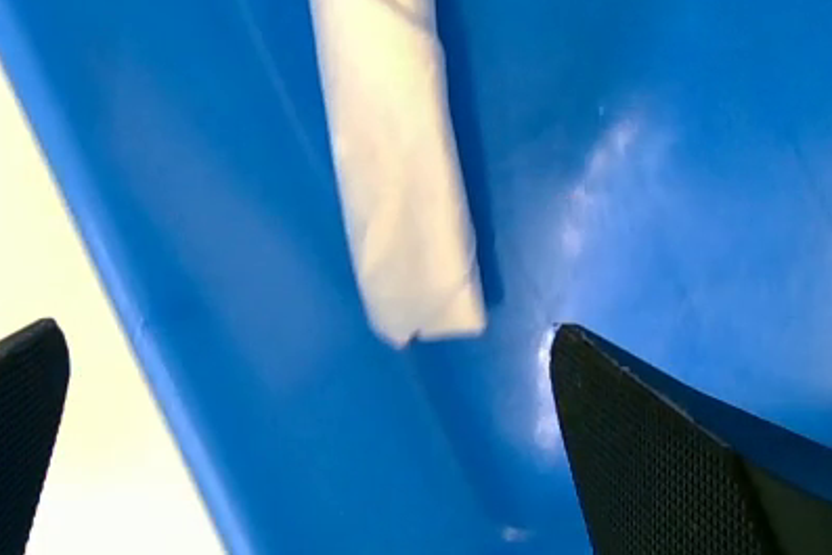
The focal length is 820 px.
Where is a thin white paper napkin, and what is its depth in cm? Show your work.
Position in the image: (374, 17)
Edges: (328, 110), (444, 94)
Span in the image = √((444 - 328)² + (110 - 94)²) = 117 px
True span ≈ 4.7 cm
Distance from the camera = focal length · true span / span in the image = 820 · 4.7 / 117 = 32.9 cm
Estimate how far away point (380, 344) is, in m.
0.340
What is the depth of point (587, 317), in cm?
33.3
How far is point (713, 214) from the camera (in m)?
0.304
